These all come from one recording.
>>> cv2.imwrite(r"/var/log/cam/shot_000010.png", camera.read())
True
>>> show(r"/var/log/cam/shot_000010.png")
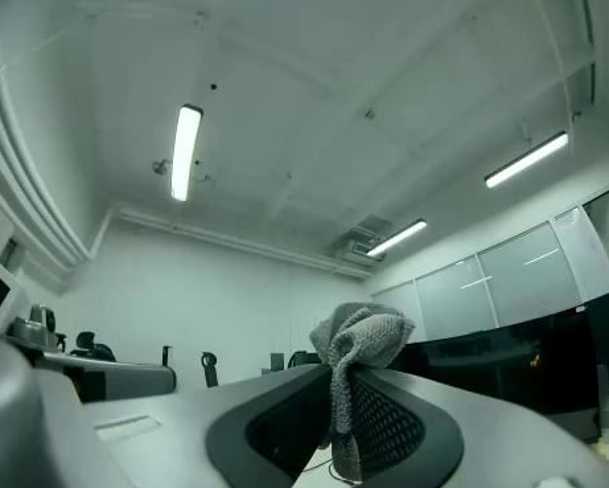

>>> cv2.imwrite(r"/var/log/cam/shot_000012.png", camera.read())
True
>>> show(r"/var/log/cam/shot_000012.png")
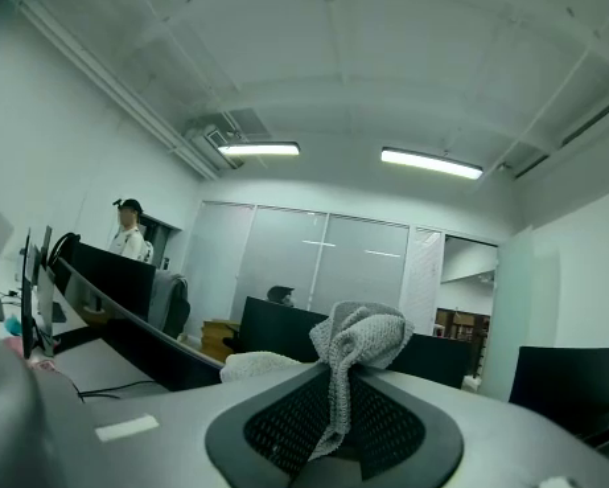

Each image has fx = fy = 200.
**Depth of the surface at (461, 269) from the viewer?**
2.16m.

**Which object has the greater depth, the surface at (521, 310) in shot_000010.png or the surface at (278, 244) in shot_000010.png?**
The surface at (278, 244) in shot_000010.png.

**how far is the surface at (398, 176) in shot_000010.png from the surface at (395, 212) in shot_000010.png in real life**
1.06m.

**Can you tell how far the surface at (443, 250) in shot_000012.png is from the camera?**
2.27m.

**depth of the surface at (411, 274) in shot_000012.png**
2.31m.

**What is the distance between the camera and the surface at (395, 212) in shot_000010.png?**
3.62m.

